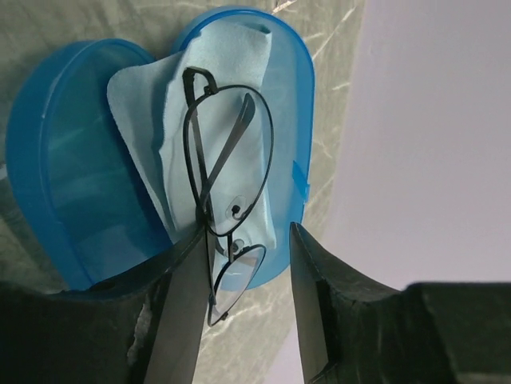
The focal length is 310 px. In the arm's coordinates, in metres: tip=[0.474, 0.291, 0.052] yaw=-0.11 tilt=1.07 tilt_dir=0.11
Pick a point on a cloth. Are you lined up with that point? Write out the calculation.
Cloth: pixel (172, 120)
Where the gripper would land if lowered straight down: (191, 204)
Error right in the image ≈ -0.020 m
Error up in the image ≈ 0.061 m
Image right, in the arm's axes = (cos(yaw), sin(yaw)) = (cos(-0.11), sin(-0.11)) = (0.994, -0.110)
Image up, in the arm's axes = (-sin(yaw), cos(yaw)) = (0.110, 0.994)
Move = error right * image right + error up * image up = -0.020 * (0.994, -0.110) + 0.061 * (0.110, 0.994) = (-0.013, 0.063) m
New position = tip + move = (0.474, 0.291) + (-0.013, 0.063) = (0.461, 0.354) m
Distance to move = sqrt((-0.013)^2 + 0.063^2) = 0.064 m
Lined up (within 0.02 m)? 0.064 >= 0.02, so no
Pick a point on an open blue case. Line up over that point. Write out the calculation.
Open blue case: pixel (57, 184)
Where the gripper would land if lowered straight down: (191, 204)
Error right in the image ≈ -0.053 m
Error up in the image ≈ 0.051 m
Image right, in the arm's axes = (cos(yaw), sin(yaw)) = (cos(-0.11), sin(-0.11)) = (0.994, -0.110)
Image up, in the arm's axes = (-sin(yaw), cos(yaw)) = (0.110, 0.994)
Move = error right * image right + error up * image up = -0.053 * (0.994, -0.110) + 0.051 * (0.110, 0.994) = (-0.047, 0.057) m
New position = tip + move = (0.474, 0.291) + (-0.047, 0.057) = (0.427, 0.348) m
Distance to move = sqrt((-0.047)^2 + 0.057^2) = 0.074 m
Already lined up (within 0.02 m)? 0.074 >= 0.02, so no
